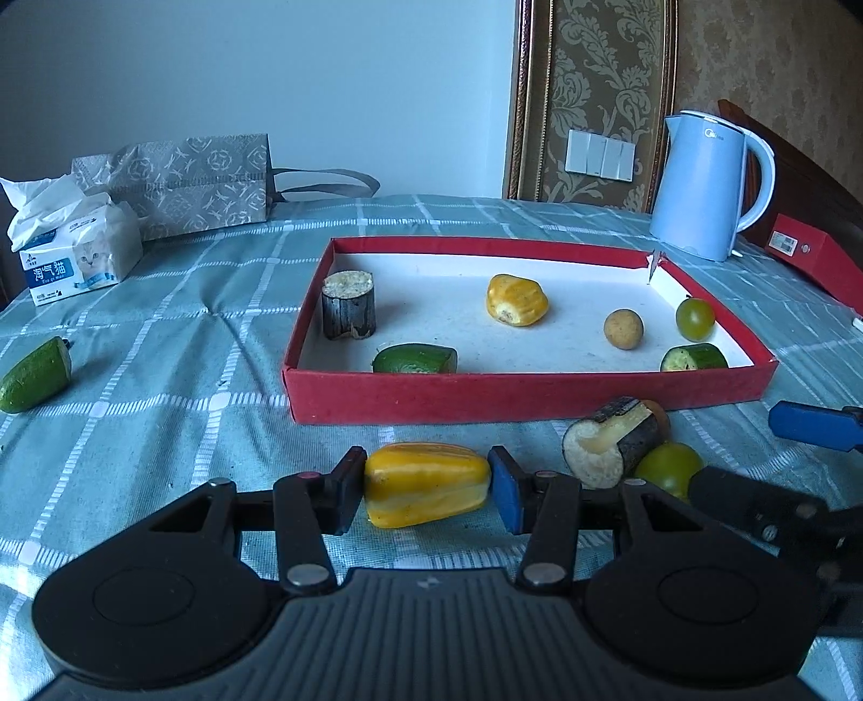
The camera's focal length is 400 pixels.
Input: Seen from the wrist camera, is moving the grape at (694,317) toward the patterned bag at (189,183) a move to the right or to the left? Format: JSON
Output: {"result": "left"}
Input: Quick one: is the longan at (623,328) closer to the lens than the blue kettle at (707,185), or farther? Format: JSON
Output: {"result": "closer"}
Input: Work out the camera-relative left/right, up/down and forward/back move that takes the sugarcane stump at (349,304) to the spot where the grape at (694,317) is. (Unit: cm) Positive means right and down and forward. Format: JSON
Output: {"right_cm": 25.7, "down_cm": 0.1, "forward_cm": 2.6}
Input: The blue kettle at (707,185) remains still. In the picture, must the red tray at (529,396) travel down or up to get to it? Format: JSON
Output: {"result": "up"}
